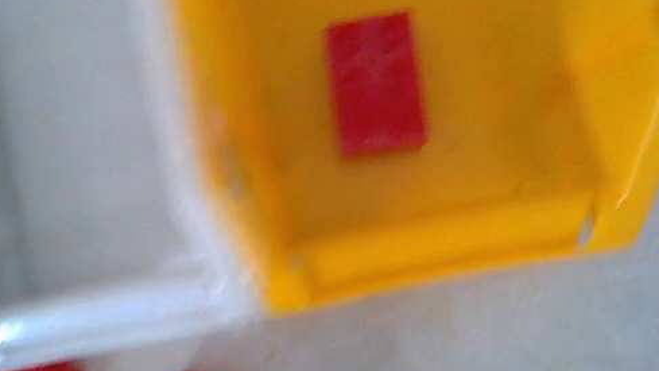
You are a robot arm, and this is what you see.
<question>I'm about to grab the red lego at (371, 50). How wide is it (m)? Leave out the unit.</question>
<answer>0.029</answer>
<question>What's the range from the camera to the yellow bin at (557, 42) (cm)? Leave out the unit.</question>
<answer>16.4</answer>
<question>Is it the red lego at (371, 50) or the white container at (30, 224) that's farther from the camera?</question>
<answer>white container</answer>
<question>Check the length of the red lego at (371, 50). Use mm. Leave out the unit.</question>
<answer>46</answer>
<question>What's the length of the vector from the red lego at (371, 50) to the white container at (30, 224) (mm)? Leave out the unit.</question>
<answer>164</answer>
